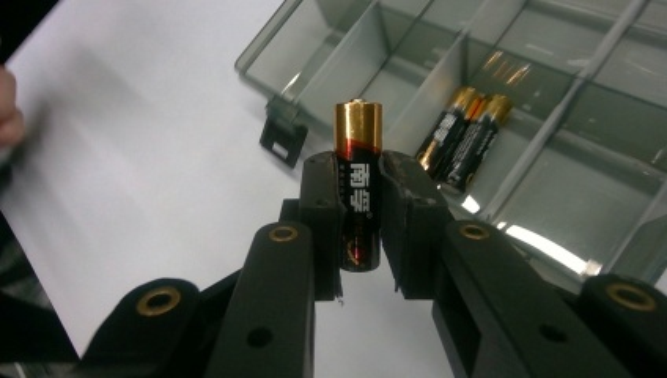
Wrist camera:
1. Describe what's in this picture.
A black gripper holds a black-and-gold battery upright between its fingers, next to a clear divided plastic box with more batteries in one compartment.
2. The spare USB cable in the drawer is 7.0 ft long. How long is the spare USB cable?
7.0 ft
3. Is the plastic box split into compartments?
Yes, it is.
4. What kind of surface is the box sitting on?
It's on a plain white surface.
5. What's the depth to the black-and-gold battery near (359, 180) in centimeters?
9.1
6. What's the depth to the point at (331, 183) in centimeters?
8.2
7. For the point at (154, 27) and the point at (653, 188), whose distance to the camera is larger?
point at (154, 27)
